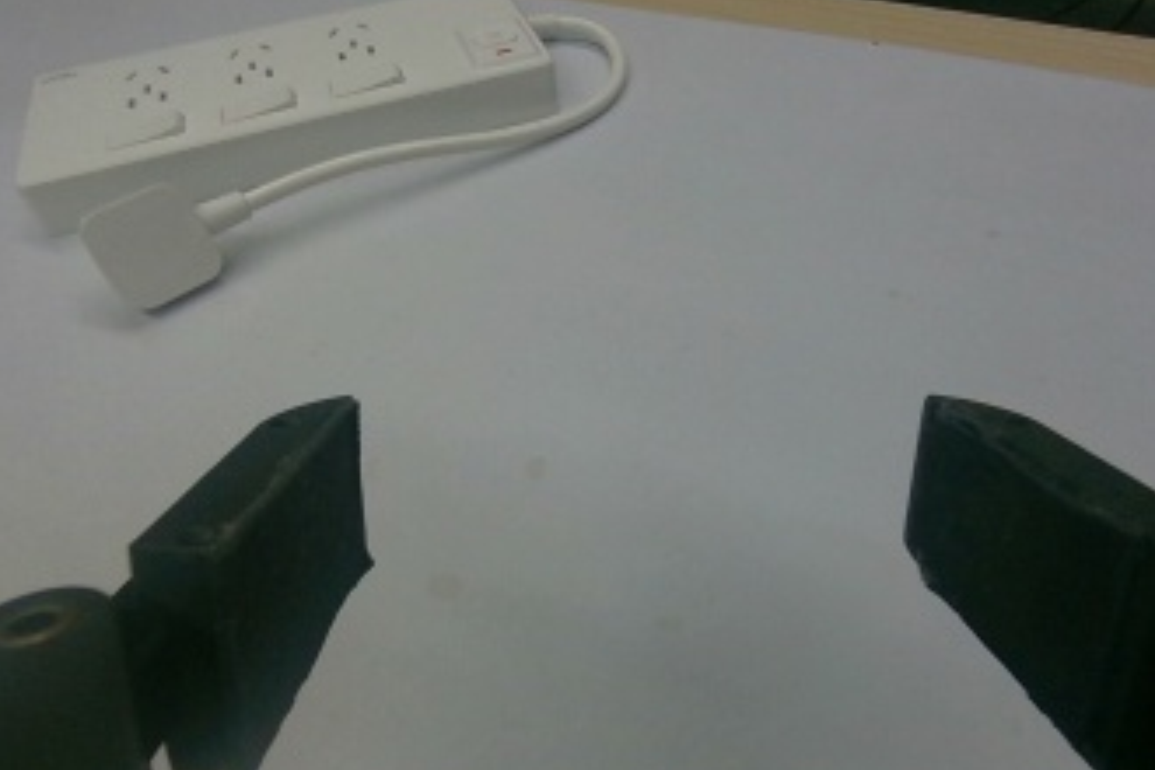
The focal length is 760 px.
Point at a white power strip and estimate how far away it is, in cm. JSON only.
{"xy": [204, 117], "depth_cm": 30.3}
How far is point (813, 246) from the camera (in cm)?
27.1
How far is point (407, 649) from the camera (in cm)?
18.9
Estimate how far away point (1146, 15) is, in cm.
149.7
